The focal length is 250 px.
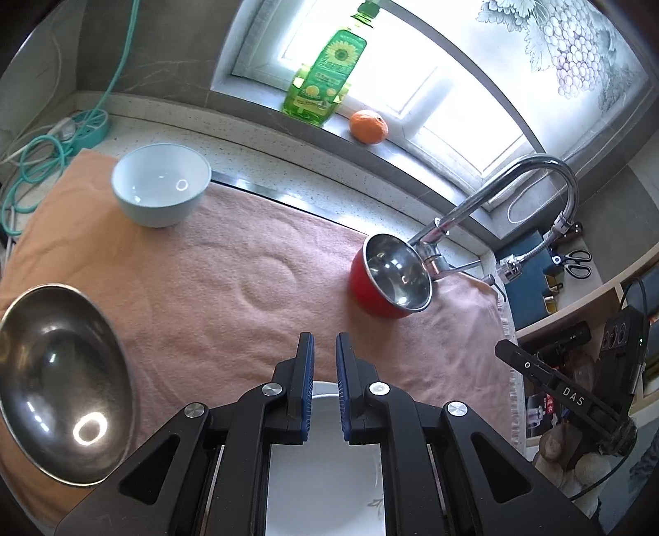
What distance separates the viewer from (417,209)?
53.6 centimetres

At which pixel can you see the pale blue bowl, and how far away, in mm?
(160, 184), 229 mm

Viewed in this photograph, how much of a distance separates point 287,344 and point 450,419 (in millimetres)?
203

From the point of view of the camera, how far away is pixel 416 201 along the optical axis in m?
0.519

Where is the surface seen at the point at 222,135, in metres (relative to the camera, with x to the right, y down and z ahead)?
(-0.188, -0.256, 0.389)

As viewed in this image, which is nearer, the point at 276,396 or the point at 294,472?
the point at 276,396

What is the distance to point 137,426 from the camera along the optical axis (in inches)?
5.67

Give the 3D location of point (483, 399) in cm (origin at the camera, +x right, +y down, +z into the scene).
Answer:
(28.9, 22.7, 35.4)

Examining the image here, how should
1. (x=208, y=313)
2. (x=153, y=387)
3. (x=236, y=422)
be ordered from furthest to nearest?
1. (x=208, y=313)
2. (x=153, y=387)
3. (x=236, y=422)

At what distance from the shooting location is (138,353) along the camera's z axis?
0.175m

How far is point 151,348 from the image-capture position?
0.185m

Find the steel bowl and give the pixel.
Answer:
(57, 379)

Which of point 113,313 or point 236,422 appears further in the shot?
point 113,313

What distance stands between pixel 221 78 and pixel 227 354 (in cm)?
46.8

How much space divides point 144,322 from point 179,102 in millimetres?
398

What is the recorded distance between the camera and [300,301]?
281mm

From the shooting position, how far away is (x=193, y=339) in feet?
0.680

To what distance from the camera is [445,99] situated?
16.54 inches

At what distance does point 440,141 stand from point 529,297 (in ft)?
1.581

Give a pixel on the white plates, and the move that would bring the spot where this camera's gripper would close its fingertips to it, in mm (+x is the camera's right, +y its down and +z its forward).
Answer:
[325, 466], offset (0, 143, 55)
